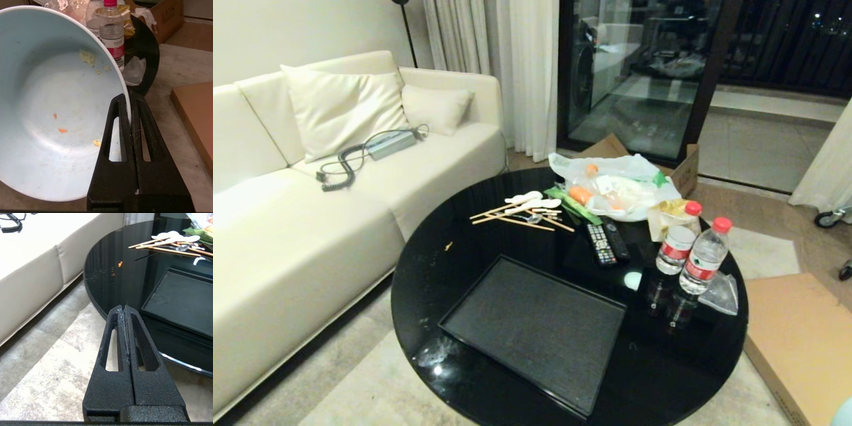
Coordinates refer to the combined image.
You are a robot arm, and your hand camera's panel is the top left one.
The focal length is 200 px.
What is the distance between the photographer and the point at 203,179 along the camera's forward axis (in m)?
0.764

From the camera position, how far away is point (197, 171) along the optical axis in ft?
2.595

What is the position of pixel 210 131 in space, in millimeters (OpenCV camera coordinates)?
(449, 108, 825)

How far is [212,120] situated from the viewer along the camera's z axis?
0.861m

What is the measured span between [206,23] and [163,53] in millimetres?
607

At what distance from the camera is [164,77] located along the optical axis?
1.195 metres

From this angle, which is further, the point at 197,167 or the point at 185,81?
the point at 185,81

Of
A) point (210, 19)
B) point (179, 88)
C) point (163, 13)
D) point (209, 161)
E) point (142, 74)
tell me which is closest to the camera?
point (142, 74)

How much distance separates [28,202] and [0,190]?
155 mm

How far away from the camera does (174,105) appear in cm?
101.1

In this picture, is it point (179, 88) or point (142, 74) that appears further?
point (179, 88)

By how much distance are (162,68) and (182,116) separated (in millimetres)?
428

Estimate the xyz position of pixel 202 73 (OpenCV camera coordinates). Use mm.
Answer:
(593, -200, 1192)

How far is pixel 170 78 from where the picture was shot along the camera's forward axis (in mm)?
1179

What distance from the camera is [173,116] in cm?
98.9

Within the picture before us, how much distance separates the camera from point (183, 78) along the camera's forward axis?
3.853 feet

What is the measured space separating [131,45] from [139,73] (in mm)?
184
